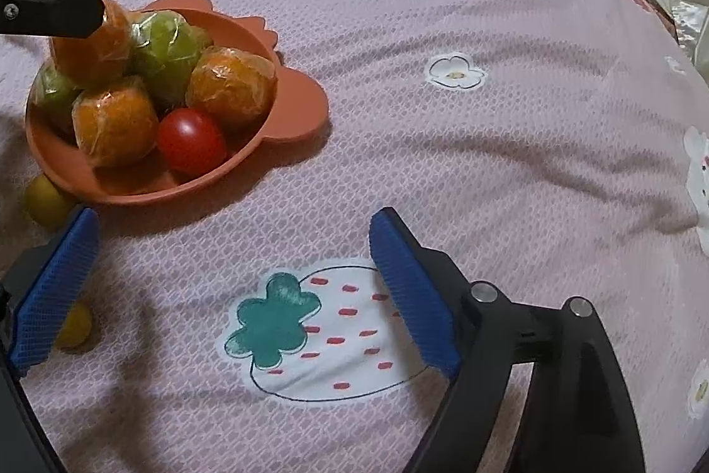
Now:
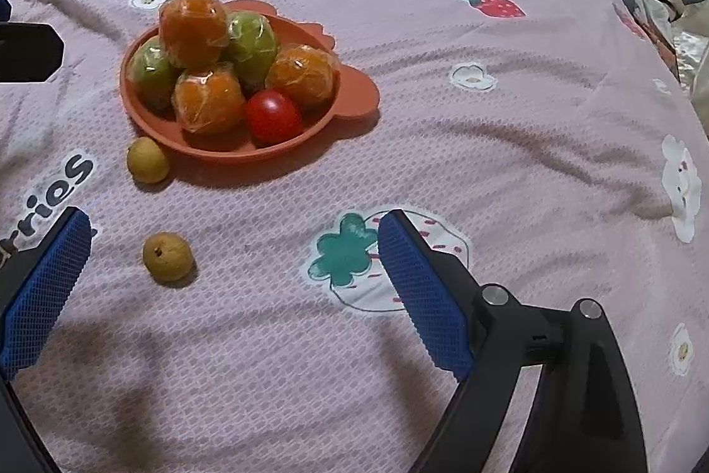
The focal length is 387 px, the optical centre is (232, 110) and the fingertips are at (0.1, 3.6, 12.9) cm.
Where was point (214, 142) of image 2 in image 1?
[123, 176]
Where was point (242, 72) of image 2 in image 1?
[156, 87]
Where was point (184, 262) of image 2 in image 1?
[82, 327]
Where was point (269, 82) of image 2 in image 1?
[189, 97]
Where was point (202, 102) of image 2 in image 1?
[98, 132]
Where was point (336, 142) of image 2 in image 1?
[271, 171]
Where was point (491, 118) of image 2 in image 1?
[479, 127]
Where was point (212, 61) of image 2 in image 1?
[114, 77]
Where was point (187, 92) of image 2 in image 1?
[82, 119]
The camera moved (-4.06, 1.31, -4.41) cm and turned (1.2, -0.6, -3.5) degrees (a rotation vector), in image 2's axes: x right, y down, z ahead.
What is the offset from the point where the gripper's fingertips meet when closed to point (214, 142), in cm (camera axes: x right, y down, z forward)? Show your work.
Same point in image 1: (123, 176)
Lens distortion: small
Without the rotation = (123, 176) rotated by (-1.2, 0.6, 3.5) degrees = (123, 177)
Disparity in x = 123 − 214 = -91 px
Pixels from centre = 123 − 232 = -109 px
Depth = (focal length × move right − pixels from centre × move ahead) ÷ disparity = (387 × (-4.06) − (-109) × (-4.41)) ÷ (-91) = (-1571.22 − 480.69) ÷ (-91) = -2051.91 ÷ (-91) = 22.5 cm
Right of the camera = (x − centre x) × depth ÷ focal length = (214 − 232) × 22.5 ÷ 387 = -1.0 cm
Down from the camera = (y − centre y) × depth ÷ focal length = (142 − 110) × 22.5 ÷ 387 = 1.9 cm
From the fingertips = (right, down, depth) − fingertips = (-1.0, 1.9, 22.5) − (0.1, 3.6, 12.9) = (-1.1, -1.7, 9.6) cm
Between the fingers? no
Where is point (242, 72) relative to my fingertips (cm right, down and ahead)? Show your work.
Same point in image 1: (156, 87)
Lens distortion: small
Without the rotation = (156, 87) rotated by (-1.2, 0.6, 3.5) degrees = (162, 91)
Disparity in x = 162 − 242 = -80 px
Pixels from centre = 162 − 232 = -70 px
Depth = (focal length × move right − pixels from centre × move ahead) ÷ disparity = (387 × (-4.06) − (-70) × (-4.41)) ÷ (-80) = (-1571.22 − 308.7) ÷ (-80) = -1879.92 ÷ (-80) = 23.5 cm
Right of the camera = (x − centre x) × depth ÷ focal length = (242 − 232) × 23.5 ÷ 387 = 0.6 cm
Down from the camera = (y − centre y) × depth ÷ focal length = (72 − 110) × 23.5 ÷ 387 = -2.3 cm
From the fingertips = (right, down, depth) − fingertips = (0.6, -2.3, 23.5) − (0.1, 3.6, 12.9) = (0.5, -5.9, 10.6) cm
Between the fingers? no
